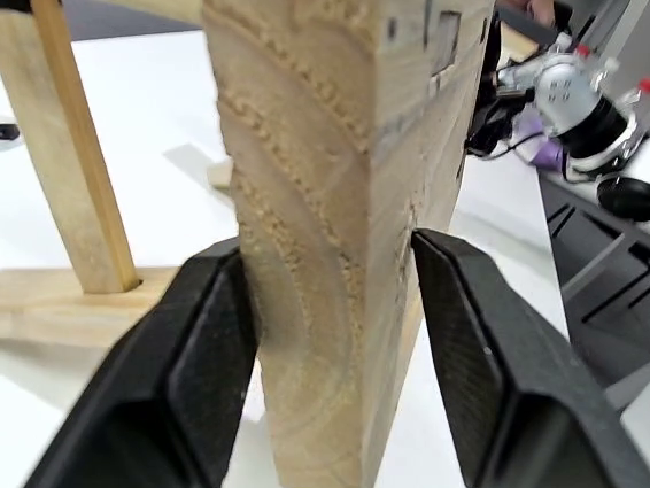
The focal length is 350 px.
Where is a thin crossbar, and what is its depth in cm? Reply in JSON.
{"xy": [74, 148], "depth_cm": 15.1}
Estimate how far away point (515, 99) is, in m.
0.377
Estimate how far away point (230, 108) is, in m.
0.062
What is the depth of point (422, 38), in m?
0.068
